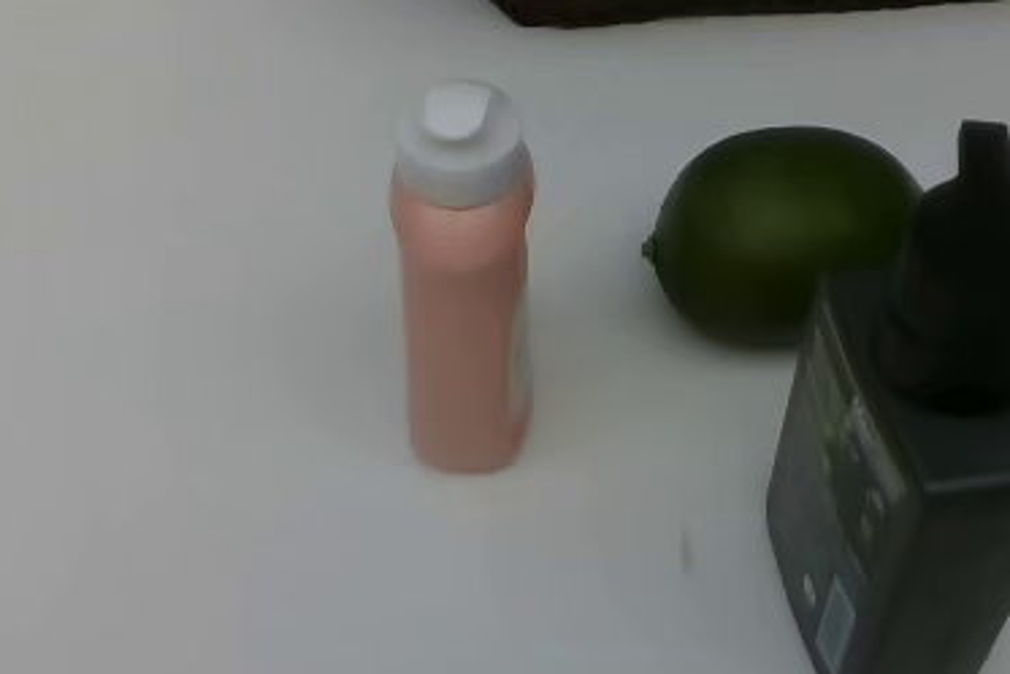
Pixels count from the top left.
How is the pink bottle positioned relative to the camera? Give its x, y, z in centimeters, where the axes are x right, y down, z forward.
-1.4, -4.2, 35.0
